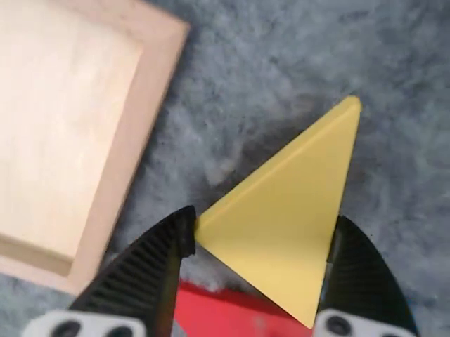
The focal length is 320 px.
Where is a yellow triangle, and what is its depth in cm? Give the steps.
Position in the image: (269, 229)
Edge pixels: (232, 190), (338, 213)
Apparent span = sqrt((338 - 232)^2 + (213 - 190)^2) = 108 px
Actual span ≈ 3.6 cm
Depth = focal length * actual span / apparent span = 320 * 3.6 / 108 = 10.7 cm
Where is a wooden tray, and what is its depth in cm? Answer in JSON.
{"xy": [86, 64], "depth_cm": 10.1}
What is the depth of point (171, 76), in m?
0.104
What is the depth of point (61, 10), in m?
0.095
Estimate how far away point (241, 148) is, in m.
0.114
